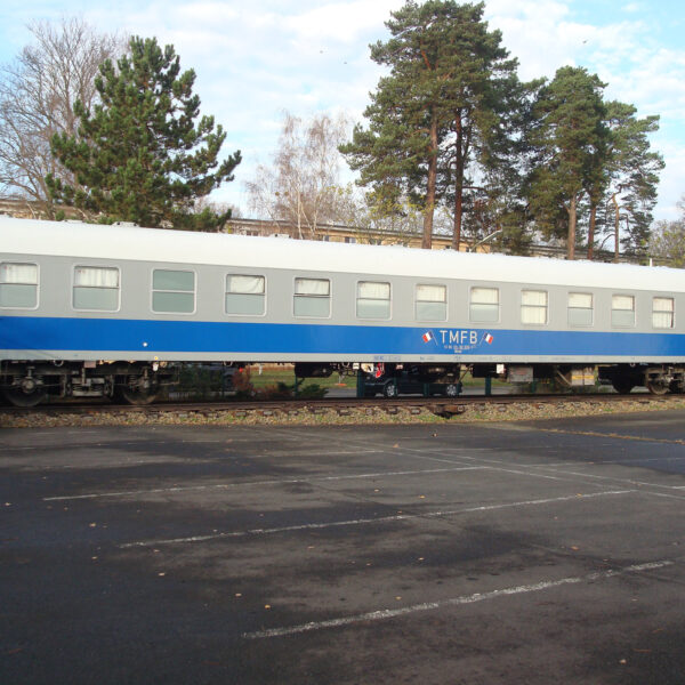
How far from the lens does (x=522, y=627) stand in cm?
461

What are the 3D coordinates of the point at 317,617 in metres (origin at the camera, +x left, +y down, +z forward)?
(0.15, 1.63, 4.74)

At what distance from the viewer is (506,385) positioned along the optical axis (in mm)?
31391

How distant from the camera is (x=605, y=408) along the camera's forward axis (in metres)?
19.3

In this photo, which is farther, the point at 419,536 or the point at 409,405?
the point at 409,405

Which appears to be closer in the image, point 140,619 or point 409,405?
point 140,619

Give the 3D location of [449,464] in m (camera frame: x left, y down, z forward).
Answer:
(-1.44, 1.64, 10.74)

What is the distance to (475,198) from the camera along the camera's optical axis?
42719 millimetres

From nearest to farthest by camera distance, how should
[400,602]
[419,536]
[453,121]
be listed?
[400,602] < [419,536] < [453,121]

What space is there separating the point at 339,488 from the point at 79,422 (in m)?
7.52

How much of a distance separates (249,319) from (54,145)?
14.5m

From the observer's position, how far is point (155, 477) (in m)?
9.24

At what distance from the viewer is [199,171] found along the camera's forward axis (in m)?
29.1

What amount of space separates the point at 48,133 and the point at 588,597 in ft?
129

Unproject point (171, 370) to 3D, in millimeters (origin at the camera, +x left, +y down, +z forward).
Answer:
(3571, 585, 16672)

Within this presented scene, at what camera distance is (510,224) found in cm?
4316

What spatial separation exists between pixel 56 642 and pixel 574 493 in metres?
5.93

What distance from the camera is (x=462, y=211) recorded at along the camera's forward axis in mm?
43438

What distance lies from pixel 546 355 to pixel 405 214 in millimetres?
20736

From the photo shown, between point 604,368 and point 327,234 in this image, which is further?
point 327,234

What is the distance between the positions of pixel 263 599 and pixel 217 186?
86.2 feet

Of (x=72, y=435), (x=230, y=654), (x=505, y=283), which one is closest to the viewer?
(x=230, y=654)

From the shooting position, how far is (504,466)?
34.7 ft
